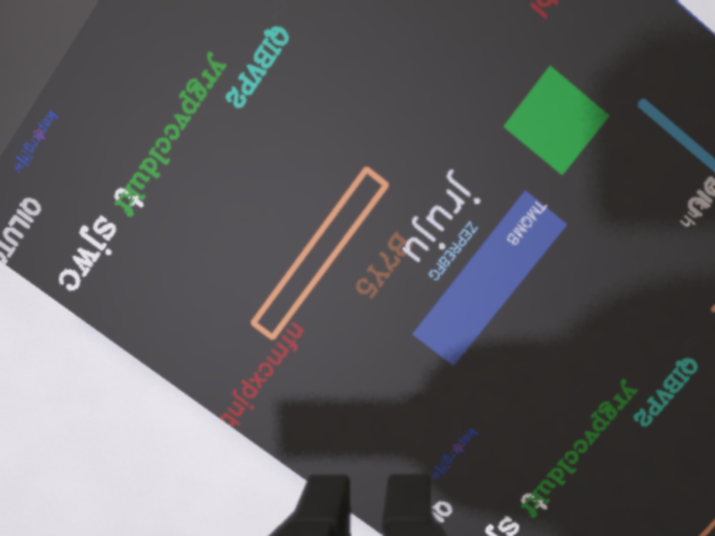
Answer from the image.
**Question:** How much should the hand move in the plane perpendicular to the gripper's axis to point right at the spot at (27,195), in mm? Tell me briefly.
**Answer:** Adjust 94 mm left and 60 mm up.

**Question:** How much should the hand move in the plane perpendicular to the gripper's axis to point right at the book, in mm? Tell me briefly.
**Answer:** Adjust 29 mm right and 39 mm up.

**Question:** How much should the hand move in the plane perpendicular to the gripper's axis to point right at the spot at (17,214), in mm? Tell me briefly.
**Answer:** Adjust 97 mm left and 55 mm up.

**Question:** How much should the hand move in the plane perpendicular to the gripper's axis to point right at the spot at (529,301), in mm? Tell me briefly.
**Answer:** Adjust 39 mm right and 32 mm up.

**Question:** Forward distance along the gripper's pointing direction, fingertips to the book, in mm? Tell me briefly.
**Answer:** I'd say 58 mm.

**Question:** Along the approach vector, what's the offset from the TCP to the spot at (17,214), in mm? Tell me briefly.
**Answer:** 59 mm forward.

